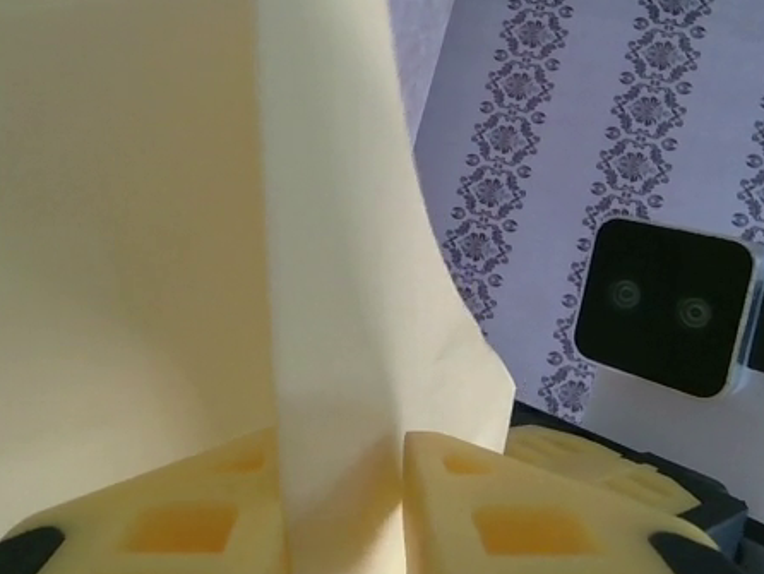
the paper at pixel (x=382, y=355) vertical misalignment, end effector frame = 1.9 cm up
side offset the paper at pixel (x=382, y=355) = 0.3 cm to the right
